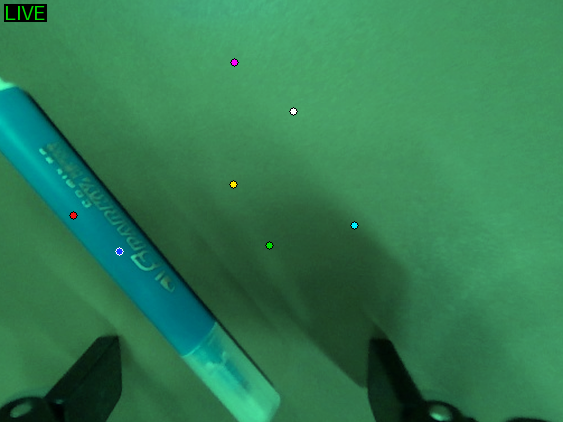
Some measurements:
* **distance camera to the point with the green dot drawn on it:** 13.7cm
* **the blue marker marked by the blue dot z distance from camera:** 12.7cm
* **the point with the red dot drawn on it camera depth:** 12.4cm
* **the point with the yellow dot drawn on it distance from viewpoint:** 13.1cm
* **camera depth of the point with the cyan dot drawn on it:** 13.4cm
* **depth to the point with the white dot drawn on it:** 12.5cm
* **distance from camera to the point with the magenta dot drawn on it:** 12.2cm
